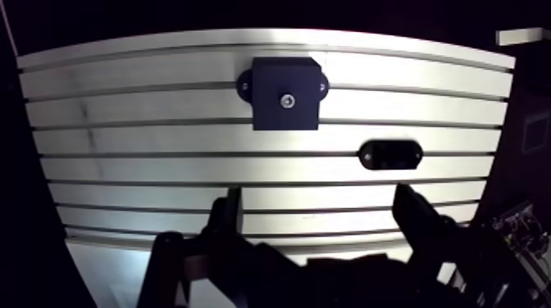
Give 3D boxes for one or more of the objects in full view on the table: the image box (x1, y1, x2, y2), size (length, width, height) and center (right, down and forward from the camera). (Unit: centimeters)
1. dark blue block: [237, 57, 329, 130], [11.1, 7.4, 7.2], [1.0, -7.8, 36.7] cm

